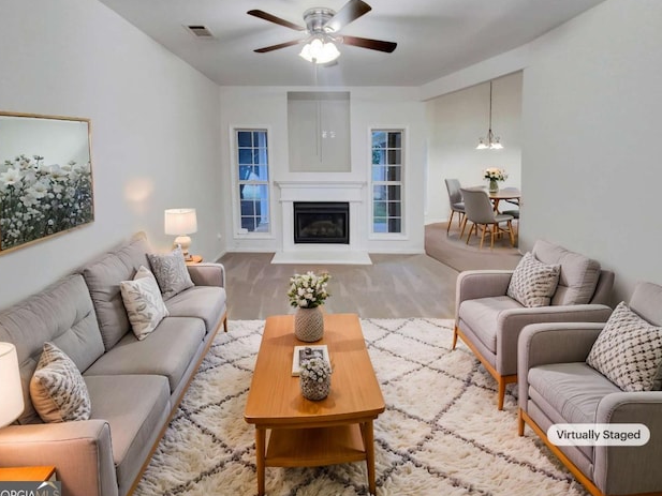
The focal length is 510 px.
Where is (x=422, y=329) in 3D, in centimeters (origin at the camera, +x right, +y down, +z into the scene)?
(81, 72, 456)

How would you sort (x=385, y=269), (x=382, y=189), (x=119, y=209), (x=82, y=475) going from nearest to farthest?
(x=82, y=475) → (x=119, y=209) → (x=385, y=269) → (x=382, y=189)

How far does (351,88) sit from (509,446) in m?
6.24

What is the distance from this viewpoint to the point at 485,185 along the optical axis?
35.5 feet

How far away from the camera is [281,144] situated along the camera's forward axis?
26.3ft

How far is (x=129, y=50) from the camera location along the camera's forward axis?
4.21 metres

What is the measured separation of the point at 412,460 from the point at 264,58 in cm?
457

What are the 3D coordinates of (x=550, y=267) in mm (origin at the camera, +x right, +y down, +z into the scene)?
(1522, 133, 3566)

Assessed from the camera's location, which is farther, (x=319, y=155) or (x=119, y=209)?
(x=319, y=155)

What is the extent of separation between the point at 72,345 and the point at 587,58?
13.4 feet

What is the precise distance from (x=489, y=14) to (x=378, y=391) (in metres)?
3.07

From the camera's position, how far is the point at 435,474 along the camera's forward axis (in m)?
2.54

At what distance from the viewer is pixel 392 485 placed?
2.45 meters

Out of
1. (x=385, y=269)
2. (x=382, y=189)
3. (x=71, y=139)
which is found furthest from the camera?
(x=382, y=189)

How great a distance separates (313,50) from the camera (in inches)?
153

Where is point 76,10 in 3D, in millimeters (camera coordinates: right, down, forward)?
(-1646, -1542, 3317)

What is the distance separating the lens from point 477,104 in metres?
10.7

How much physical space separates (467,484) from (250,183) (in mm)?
6430

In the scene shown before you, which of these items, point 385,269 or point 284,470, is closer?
point 284,470

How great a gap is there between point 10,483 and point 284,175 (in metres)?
6.67

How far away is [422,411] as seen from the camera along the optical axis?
10.2ft

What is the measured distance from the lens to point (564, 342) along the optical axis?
110 inches

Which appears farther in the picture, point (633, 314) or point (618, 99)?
point (618, 99)
